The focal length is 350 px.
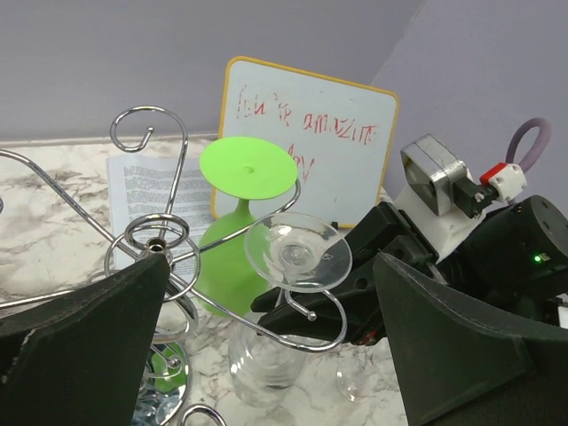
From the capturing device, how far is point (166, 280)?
0.149 m

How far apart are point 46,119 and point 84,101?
7.1 centimetres

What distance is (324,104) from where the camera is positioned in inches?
24.99

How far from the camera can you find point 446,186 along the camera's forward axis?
21.6 centimetres

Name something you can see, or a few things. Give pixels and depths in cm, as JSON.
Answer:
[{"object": "paper sheet", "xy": [143, 190], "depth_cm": 61.9}, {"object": "whiteboard", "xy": [346, 177], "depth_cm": 69.6}]

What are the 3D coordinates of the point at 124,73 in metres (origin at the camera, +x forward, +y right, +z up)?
(0.590, -0.278, 0.247)

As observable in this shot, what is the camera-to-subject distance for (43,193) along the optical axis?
1.818 feet

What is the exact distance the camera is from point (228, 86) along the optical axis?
22.27 inches

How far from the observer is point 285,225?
0.237m

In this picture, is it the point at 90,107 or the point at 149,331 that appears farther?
the point at 90,107

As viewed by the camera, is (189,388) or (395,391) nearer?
(189,388)

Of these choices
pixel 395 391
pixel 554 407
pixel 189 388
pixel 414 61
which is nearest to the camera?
pixel 554 407

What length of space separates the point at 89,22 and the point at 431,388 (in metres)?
0.619

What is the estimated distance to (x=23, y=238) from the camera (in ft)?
1.651

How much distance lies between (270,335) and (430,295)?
17.0 centimetres

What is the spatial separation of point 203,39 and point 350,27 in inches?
12.61

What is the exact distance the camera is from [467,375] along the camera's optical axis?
0.075 metres

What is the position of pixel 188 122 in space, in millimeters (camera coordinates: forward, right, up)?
(745, -211, 203)
